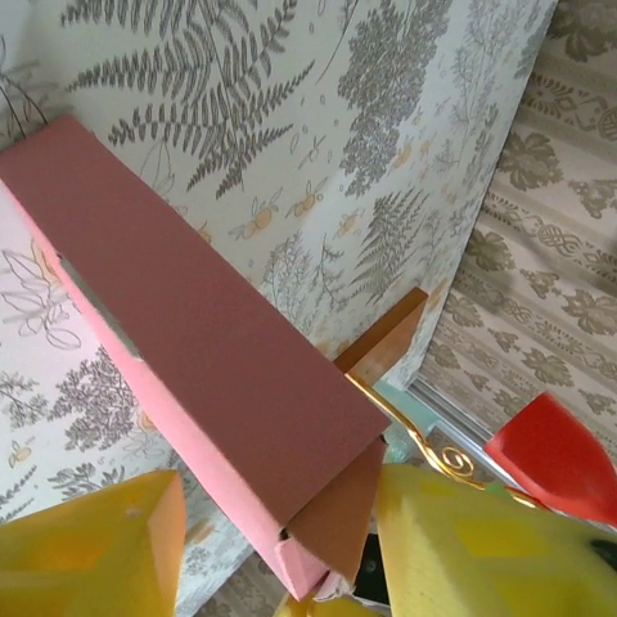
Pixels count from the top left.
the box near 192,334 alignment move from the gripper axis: Left 0.018 m / up 0.023 m
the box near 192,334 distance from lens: 0.102 m
